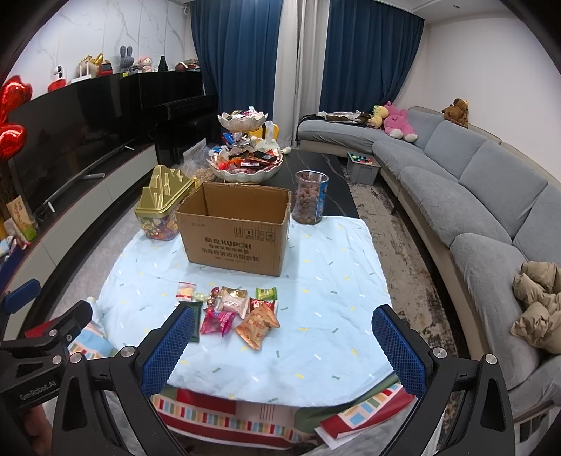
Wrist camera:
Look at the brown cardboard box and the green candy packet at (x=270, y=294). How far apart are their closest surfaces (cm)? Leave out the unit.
3.4

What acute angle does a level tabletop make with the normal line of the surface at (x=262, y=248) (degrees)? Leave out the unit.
0

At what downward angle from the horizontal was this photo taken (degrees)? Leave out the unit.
37

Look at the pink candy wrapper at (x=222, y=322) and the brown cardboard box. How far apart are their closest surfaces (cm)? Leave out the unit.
11.3

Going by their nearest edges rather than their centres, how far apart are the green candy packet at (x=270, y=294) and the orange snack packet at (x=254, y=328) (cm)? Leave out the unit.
3.7

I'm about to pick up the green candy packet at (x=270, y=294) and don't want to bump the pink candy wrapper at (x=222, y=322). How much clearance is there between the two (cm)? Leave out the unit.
6.7

